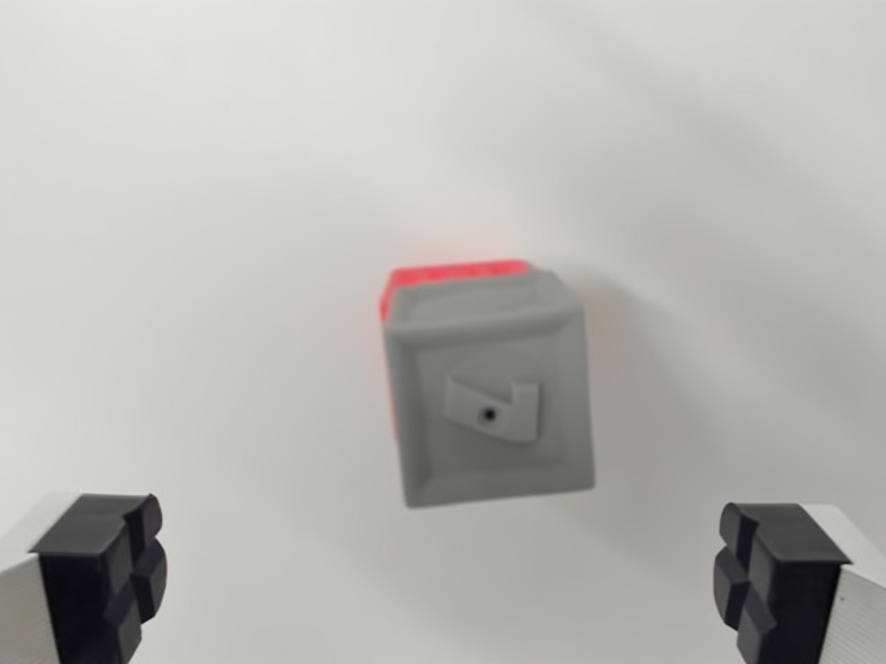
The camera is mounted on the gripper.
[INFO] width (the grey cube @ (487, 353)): 0.053 meters
